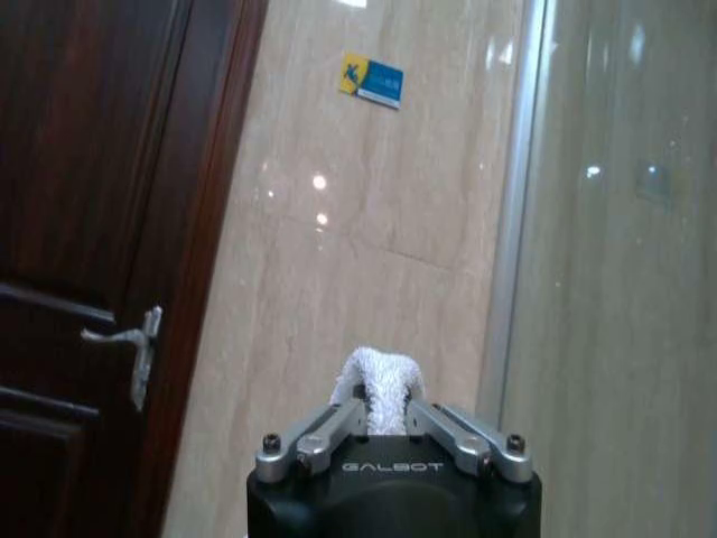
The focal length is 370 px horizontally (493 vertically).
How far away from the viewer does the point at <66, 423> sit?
27.2 in

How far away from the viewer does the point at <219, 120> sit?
27.3 in

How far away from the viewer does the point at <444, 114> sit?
30.4 in

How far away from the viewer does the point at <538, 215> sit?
30.1 in

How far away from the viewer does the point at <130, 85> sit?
30.1 in

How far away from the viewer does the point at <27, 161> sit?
28.4 in

